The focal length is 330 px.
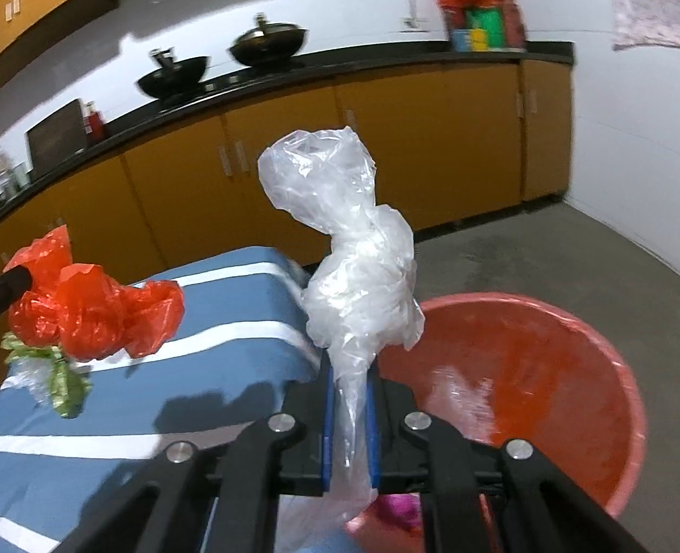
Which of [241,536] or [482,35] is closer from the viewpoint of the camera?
[241,536]

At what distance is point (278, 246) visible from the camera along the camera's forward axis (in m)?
1.201

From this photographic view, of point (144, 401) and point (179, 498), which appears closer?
point (179, 498)

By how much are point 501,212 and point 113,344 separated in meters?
1.602

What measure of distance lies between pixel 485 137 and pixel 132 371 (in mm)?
1336

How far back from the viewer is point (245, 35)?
962mm

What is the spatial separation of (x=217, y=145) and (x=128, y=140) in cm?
32.2

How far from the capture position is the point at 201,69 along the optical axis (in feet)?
3.312

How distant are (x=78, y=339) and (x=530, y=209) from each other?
171.4 cm

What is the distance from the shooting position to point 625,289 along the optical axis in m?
0.858

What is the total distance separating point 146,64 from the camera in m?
1.138

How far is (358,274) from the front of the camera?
4.53 inches

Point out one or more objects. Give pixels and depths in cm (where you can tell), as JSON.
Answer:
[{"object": "red basin", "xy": [539, 357], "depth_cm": 30.5}, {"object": "clear plastic bag", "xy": [356, 271]}]

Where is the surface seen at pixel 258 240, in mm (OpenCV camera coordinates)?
(-296, -130, 1171)

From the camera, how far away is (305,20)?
1.219 meters

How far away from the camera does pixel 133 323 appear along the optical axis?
0.515ft

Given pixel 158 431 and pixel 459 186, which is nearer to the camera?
pixel 158 431

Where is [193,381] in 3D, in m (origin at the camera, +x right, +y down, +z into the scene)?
(-0.148, 0.105, 0.298)
